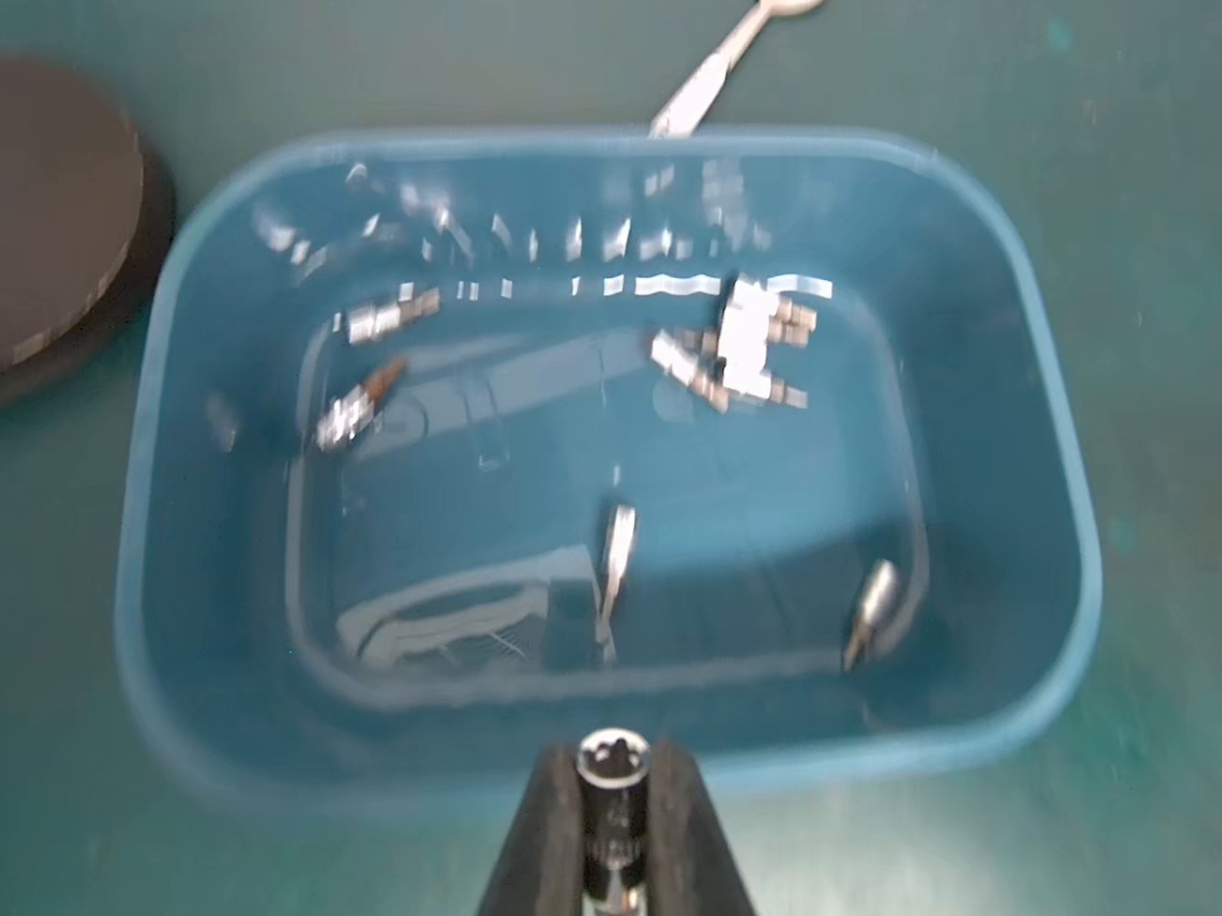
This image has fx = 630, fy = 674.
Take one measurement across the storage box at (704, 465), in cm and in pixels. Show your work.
Real size ≈ 23.6 cm
Edges: (127, 489), (1077, 451)
Size in the image = sqrt((1077 - 127)^2 + (489 - 451)^2) = 951 px
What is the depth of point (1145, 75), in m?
0.281
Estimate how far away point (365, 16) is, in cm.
26.2
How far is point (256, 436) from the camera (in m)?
0.194
